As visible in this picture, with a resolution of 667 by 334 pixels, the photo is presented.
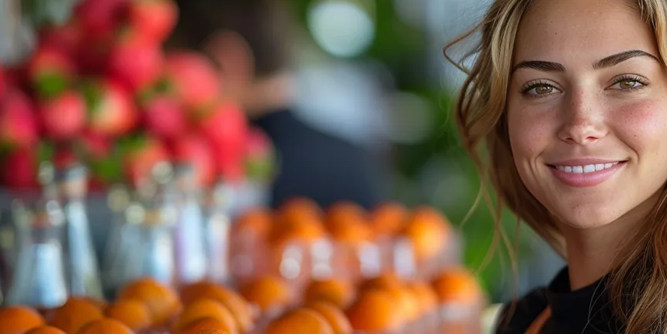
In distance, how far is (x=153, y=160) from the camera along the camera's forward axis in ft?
8.12

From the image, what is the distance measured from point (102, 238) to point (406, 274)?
2.44 feet

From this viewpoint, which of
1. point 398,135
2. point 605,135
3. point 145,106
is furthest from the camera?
point 398,135

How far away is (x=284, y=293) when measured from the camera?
72.8 inches

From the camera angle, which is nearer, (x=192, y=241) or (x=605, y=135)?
(x=605, y=135)

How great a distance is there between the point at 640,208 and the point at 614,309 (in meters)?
0.14

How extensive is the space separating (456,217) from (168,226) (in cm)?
396

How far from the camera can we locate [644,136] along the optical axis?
1.35 metres

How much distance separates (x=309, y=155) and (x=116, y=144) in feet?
5.03

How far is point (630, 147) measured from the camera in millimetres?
1362

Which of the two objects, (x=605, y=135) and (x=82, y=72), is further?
(x=82, y=72)

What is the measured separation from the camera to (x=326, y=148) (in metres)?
3.99

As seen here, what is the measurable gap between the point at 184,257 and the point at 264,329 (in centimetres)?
71

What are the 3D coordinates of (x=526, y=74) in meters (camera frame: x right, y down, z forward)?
(0.24, -0.11, 1.42)

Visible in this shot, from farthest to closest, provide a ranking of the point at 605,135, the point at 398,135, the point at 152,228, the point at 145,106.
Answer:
the point at 398,135 > the point at 145,106 > the point at 152,228 > the point at 605,135

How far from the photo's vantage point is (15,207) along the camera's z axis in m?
2.04

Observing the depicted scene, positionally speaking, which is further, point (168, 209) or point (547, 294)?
point (168, 209)

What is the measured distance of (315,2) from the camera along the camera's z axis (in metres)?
5.91

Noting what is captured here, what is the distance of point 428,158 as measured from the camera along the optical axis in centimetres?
688

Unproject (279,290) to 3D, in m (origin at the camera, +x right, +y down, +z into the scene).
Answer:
(-0.09, 0.20, 1.83)

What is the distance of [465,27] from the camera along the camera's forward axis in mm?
1850

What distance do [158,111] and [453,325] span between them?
906mm

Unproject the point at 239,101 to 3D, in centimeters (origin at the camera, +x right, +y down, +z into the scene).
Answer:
(-32, -23, 397)
